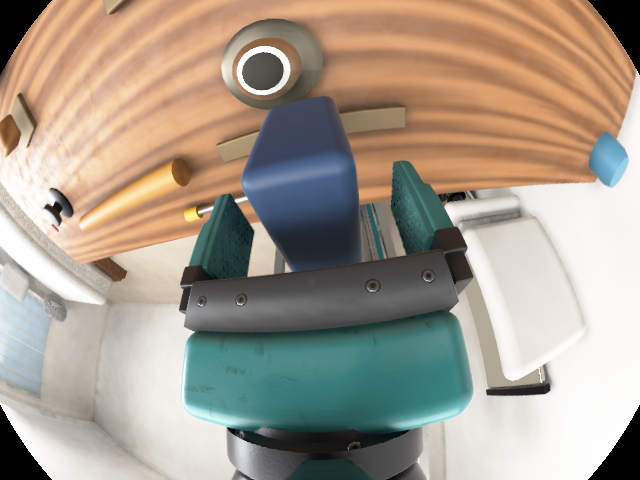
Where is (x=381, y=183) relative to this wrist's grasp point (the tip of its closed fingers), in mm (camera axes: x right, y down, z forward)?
(91, -56, 164)

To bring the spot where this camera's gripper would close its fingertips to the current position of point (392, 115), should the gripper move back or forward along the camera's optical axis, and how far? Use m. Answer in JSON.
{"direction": "forward", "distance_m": 0.069}

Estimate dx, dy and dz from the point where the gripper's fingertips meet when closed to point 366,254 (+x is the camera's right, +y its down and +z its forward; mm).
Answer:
(196, 85, 755)

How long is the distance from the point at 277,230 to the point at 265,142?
0.043 meters

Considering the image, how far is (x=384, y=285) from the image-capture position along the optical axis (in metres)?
0.062

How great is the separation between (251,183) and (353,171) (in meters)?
0.041

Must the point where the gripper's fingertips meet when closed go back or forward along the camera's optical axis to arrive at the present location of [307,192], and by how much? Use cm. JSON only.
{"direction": "back", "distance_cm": 4.3}

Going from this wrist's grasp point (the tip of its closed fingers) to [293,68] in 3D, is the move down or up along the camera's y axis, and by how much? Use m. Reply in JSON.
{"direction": "up", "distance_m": 0.113}

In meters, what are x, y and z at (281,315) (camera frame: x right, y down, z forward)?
(-0.012, 0.023, 0.062)

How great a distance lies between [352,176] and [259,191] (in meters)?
0.038

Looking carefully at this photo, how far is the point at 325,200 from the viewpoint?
90 mm

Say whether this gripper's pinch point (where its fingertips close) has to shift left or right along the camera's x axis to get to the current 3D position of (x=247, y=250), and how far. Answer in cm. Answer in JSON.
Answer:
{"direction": "left", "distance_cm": 4.3}

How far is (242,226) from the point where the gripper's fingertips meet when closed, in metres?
0.048

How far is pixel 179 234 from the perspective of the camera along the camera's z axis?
0.359 meters

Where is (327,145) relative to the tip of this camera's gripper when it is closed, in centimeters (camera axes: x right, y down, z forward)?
(0.6, -1.3, -4.8)

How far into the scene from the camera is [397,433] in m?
0.040

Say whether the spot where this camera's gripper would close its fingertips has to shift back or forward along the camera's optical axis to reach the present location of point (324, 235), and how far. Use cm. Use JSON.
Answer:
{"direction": "back", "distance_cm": 2.0}

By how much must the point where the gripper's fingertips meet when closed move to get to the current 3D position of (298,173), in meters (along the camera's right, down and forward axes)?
(-0.005, 0.000, -0.050)

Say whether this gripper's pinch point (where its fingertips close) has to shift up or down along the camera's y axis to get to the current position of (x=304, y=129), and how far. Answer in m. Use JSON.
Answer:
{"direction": "up", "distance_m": 0.028}

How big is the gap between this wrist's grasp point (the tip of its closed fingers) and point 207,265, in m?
0.072
